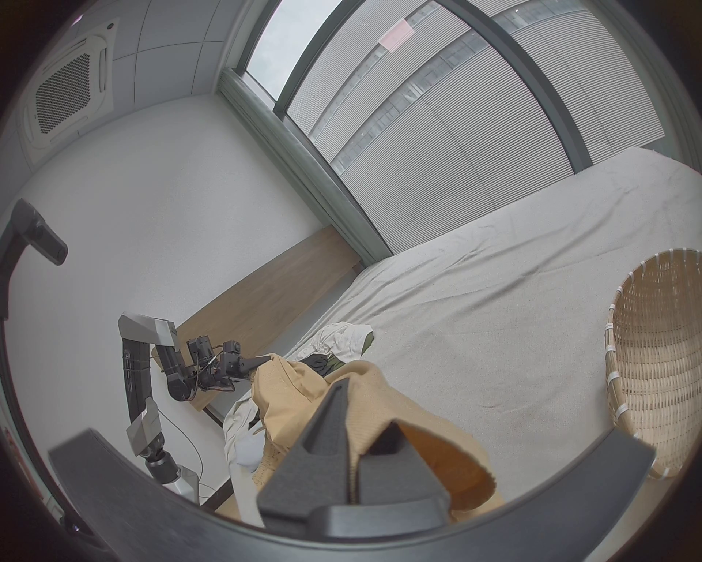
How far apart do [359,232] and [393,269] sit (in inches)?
18.34

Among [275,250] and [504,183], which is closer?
[504,183]

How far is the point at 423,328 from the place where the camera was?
472 millimetres

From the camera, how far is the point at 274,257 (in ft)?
4.078

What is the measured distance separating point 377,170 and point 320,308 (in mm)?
1048

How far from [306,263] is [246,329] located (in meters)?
0.586

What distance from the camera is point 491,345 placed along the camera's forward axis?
28.8 cm

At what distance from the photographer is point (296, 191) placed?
4.935ft

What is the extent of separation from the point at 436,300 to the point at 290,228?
3.954 ft

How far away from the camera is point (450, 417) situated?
23.6cm

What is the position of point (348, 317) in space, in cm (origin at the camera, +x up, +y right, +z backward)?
(-16.7, -0.8, -88.2)

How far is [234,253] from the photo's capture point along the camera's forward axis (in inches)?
42.71

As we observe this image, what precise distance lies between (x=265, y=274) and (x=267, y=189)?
0.739 m

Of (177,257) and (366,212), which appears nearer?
(177,257)

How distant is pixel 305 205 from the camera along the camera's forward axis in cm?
153.0

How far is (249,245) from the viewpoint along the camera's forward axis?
1159 millimetres

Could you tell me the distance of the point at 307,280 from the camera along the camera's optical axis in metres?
1.259

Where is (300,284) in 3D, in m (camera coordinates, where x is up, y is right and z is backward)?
(-0.018, -0.326, -1.223)

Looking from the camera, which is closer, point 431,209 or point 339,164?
point 431,209

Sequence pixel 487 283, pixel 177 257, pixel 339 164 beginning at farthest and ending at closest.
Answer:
pixel 339 164, pixel 177 257, pixel 487 283

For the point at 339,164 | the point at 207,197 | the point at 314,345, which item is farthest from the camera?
the point at 339,164

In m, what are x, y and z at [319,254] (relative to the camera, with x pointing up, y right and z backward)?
(0.205, -0.231, -1.378)

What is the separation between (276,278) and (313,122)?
1.269 meters
